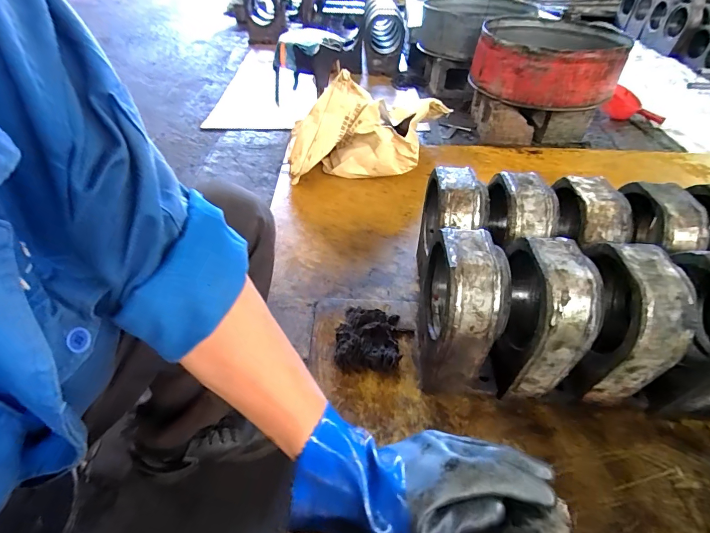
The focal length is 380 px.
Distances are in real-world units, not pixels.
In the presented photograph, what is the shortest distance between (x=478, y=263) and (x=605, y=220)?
346 mm

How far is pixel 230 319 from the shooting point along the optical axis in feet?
1.028

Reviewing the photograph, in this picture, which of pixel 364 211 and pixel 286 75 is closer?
pixel 364 211

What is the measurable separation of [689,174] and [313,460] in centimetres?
199.4

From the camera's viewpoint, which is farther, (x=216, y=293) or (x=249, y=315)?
(x=249, y=315)

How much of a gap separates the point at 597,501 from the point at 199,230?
78.7 cm

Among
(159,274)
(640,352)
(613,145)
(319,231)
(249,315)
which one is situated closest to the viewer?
(159,274)

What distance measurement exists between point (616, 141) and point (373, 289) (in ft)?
5.117

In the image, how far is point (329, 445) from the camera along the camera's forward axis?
33.7 cm

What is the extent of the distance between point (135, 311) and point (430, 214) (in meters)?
0.807

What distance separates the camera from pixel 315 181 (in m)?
1.434

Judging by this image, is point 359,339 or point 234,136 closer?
point 359,339

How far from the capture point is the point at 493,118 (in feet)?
5.360

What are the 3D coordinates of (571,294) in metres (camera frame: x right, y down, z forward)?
(0.344, 0.044, 0.601)

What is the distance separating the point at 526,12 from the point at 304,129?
1.316 metres

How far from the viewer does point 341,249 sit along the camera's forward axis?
1.157 metres

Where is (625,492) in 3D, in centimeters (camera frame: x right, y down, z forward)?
(47.9, 40.0, 67.1)

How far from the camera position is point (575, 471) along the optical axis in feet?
2.272

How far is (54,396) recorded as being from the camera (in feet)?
0.678

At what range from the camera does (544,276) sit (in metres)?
0.612

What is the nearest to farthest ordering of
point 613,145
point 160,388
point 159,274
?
point 159,274, point 160,388, point 613,145

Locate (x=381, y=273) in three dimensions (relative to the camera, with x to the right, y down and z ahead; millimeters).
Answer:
(76, 21, 1072)

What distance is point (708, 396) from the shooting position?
0.686 m
